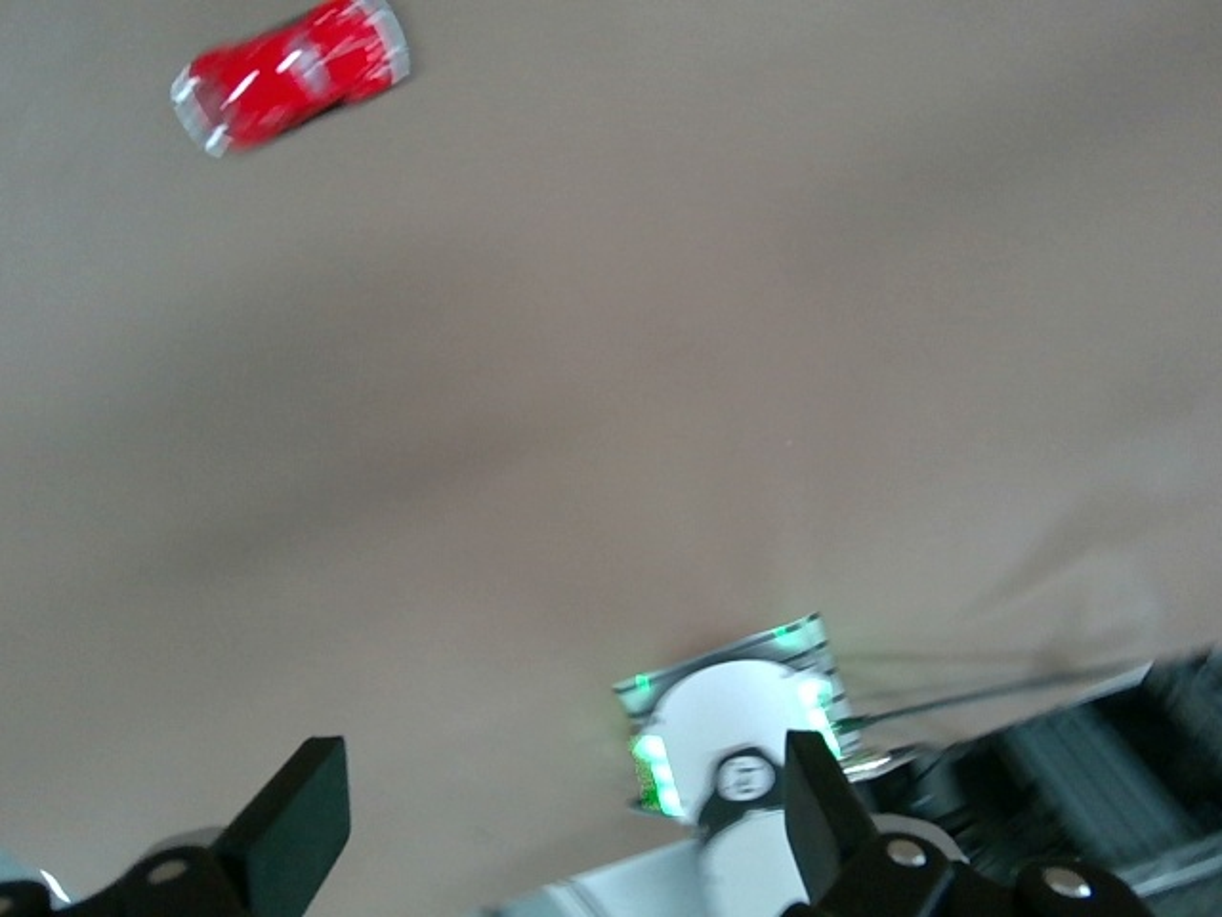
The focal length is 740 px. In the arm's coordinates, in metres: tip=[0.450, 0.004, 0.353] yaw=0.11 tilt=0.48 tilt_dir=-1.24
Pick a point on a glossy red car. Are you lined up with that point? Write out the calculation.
Glossy red car: at (249, 90)
Spot straight below the gripper: (532, 271)
Gap right in the image: about -0.144 m
Gap up in the image: about 0.108 m
Image right, in the arm's axes = (cos(yaw), sin(yaw)) = (cos(0.11), sin(0.11)) = (0.994, 0.110)
Image up, in the arm's axes = (-sin(yaw), cos(yaw)) = (-0.110, 0.994)
Move = gap right * image right + gap up * image up = -0.144 * (0.994, 0.110) + 0.108 * (-0.110, 0.994) = (-0.155, 0.092) m
Target = tip + move = (0.450, 0.004) + (-0.155, 0.092) = (0.295, 0.096) m
Distance to move = sqrt((-0.155)^2 + 0.092^2) = 0.180 m
Lined up (within 0.02 m)? 0.180 >= 0.02, so no
